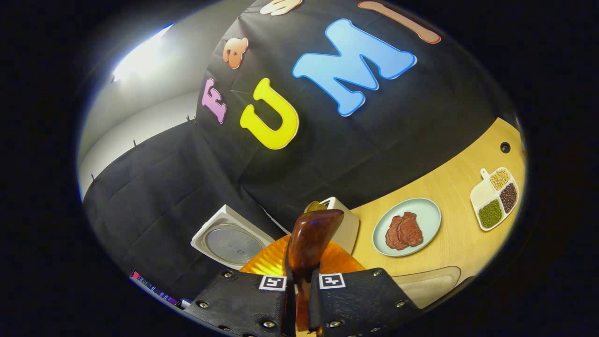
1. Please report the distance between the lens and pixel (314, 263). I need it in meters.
About 0.085 meters.
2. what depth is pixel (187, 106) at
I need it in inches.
About 57.1 inches.
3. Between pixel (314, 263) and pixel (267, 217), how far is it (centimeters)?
About 99.4 centimeters.
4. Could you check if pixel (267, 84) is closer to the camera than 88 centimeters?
Yes.
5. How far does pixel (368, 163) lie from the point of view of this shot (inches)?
About 19.7 inches.
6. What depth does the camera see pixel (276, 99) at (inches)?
About 21.2 inches.
